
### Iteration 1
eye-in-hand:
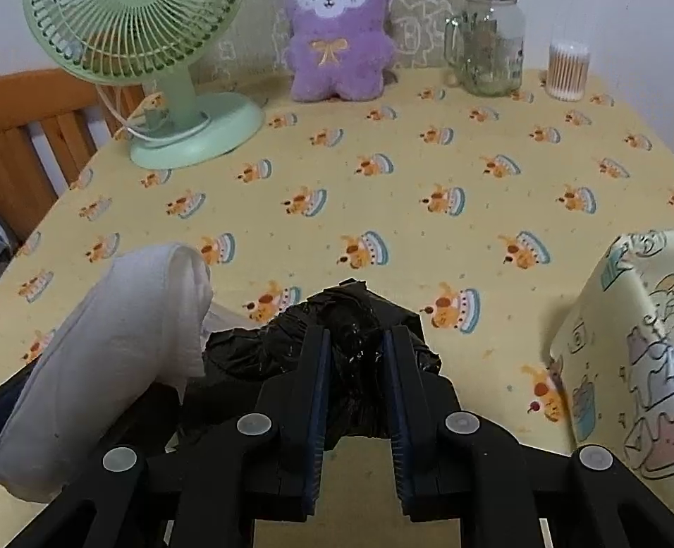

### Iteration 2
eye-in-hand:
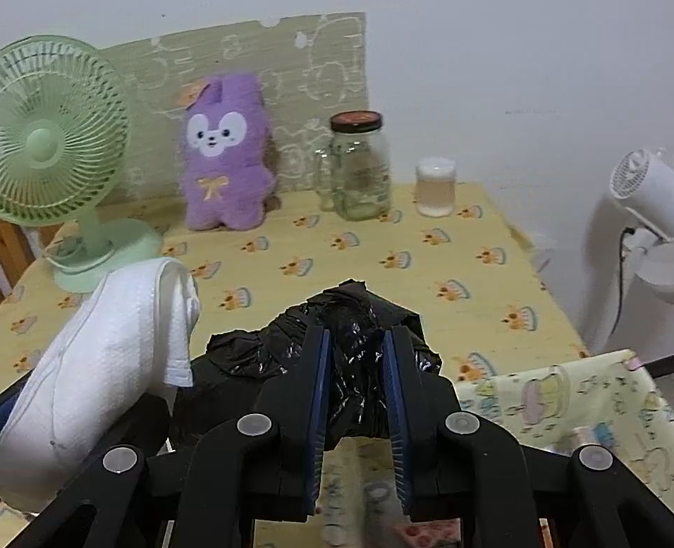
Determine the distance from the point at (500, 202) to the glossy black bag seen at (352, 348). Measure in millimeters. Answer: 669
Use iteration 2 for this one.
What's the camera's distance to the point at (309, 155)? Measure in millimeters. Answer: 673
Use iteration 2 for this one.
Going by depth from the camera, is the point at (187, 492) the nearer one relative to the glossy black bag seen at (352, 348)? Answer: yep
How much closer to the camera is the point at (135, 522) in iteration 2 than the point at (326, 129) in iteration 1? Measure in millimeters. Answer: 403
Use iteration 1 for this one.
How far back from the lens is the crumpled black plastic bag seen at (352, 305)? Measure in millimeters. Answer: 138
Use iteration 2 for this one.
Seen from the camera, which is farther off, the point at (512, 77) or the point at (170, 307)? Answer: point at (512, 77)
